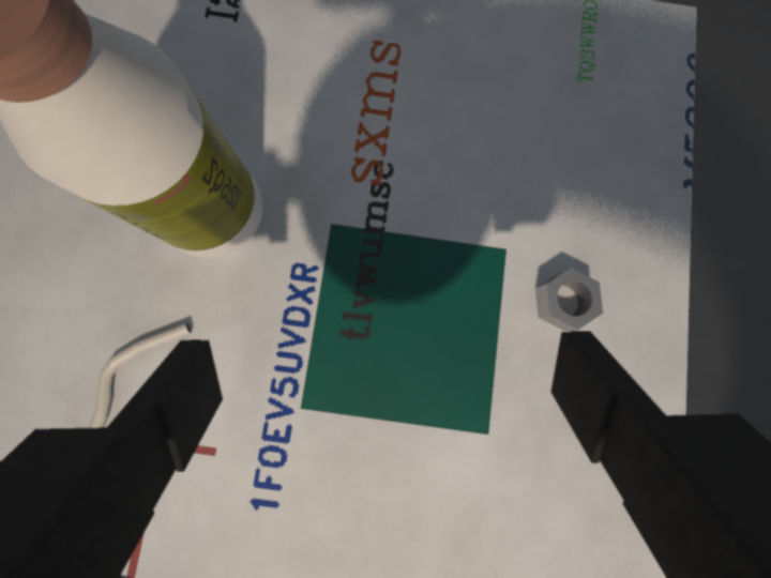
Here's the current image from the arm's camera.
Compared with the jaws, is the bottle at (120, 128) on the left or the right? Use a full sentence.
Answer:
Compared with the jaws, the bottle at (120, 128) is off to the left.
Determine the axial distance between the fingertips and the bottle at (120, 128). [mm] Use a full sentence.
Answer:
Counting only the direction the gripper points, the bottle at (120, 128) is ahead of the jaw tips by 23 millimetres.
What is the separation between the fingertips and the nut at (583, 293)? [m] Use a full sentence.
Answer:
The nut at (583, 293) sits 0.132 metres from the gripper's fingertips.
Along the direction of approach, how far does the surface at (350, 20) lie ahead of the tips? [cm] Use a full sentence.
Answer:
The approach depth from the fingertips to the surface at (350, 20) is about 17.4 centimetres.
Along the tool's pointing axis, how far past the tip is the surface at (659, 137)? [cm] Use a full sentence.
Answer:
The approach depth from the fingertips to the surface at (659, 137) is about 14.2 centimetres.
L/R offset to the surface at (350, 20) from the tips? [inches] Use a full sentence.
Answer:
The left/right gap between the gripper fingers and the surface at (350, 20) measures 0.7 inches to the left.
